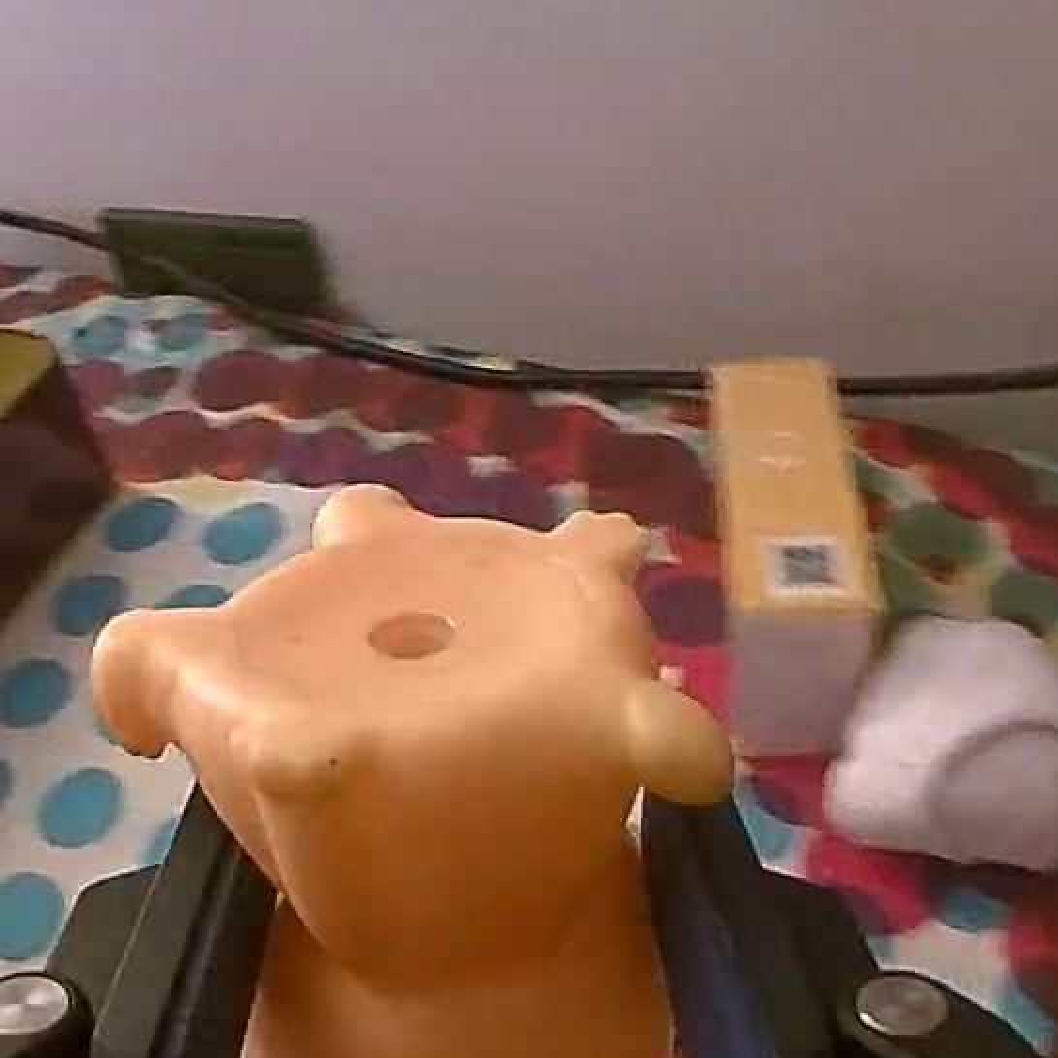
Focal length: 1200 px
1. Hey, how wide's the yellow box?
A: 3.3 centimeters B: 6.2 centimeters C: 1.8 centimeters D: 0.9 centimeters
A: 3.3 centimeters
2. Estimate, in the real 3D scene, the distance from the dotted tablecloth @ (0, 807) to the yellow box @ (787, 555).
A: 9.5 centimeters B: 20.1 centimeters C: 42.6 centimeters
B: 20.1 centimeters
